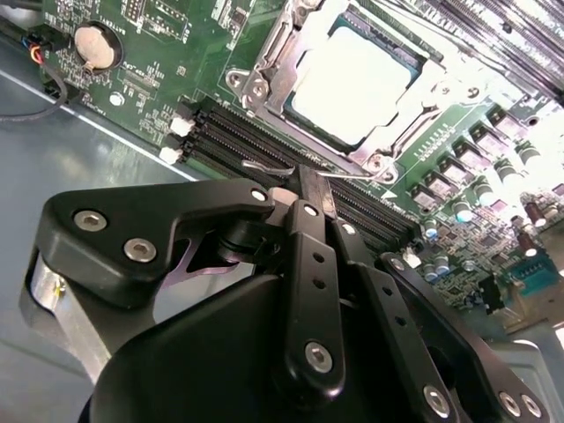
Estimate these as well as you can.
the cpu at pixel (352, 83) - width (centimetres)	4.2
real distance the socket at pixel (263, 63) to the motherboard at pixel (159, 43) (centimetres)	5.4
